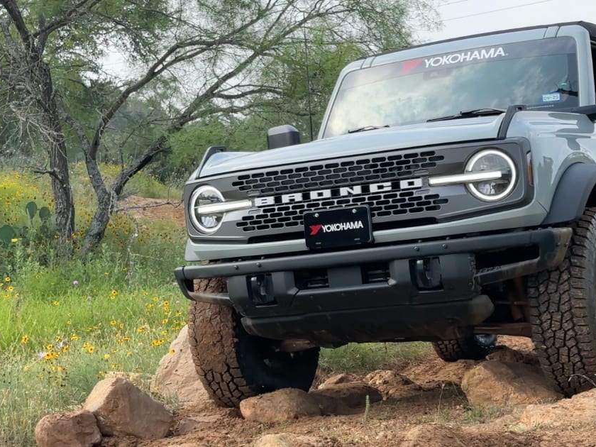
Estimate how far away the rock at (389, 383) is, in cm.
578.5
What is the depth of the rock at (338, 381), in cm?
587.1
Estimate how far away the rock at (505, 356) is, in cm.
623.0
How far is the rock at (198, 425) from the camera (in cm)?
473.8
